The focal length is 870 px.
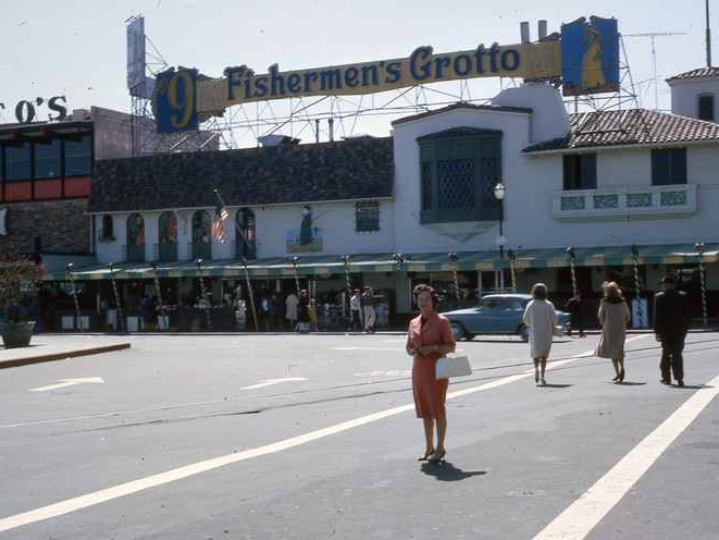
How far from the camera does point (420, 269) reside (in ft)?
110

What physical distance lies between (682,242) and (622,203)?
2619 mm

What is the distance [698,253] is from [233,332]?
17524mm

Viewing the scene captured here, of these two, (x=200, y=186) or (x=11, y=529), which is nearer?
(x=11, y=529)

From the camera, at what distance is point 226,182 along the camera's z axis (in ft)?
133

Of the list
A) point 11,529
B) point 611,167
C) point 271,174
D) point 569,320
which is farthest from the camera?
point 271,174

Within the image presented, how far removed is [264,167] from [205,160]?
327 centimetres

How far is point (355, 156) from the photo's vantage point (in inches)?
1526

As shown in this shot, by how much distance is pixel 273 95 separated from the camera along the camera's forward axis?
42902mm

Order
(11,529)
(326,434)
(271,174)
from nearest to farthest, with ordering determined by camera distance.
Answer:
(11,529), (326,434), (271,174)

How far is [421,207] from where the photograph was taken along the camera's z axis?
3704cm

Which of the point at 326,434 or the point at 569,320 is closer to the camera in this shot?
the point at 326,434

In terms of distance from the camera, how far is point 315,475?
290 inches

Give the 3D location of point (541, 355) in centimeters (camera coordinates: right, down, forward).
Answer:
(300, 141, 1443)

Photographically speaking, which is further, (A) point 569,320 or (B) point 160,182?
(B) point 160,182

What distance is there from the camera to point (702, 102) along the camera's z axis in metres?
38.4

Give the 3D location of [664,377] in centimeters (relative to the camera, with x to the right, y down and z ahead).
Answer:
(471, 166, 1355)

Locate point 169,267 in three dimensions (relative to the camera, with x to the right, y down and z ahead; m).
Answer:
(-8.57, -0.12, 39.01)

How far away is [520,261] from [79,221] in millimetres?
22725

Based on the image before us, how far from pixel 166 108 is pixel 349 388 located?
3301 centimetres

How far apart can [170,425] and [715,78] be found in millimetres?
33783

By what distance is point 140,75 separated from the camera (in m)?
45.2

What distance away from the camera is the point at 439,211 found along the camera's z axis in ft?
119
